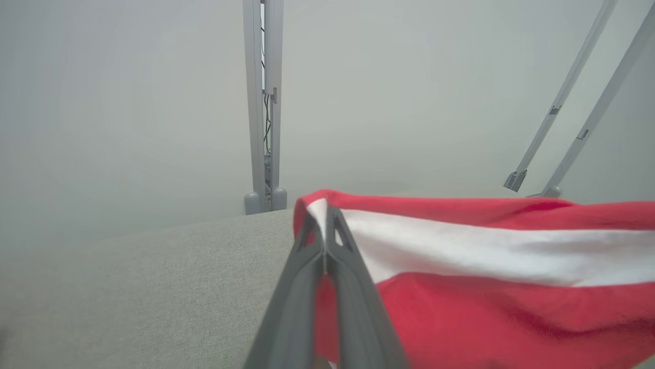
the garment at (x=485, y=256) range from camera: 132mm
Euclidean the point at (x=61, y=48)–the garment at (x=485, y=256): 641mm
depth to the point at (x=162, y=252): 314mm
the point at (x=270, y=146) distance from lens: 625mm
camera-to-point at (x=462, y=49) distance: 646mm
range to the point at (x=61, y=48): 383mm
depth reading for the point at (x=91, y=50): 400mm
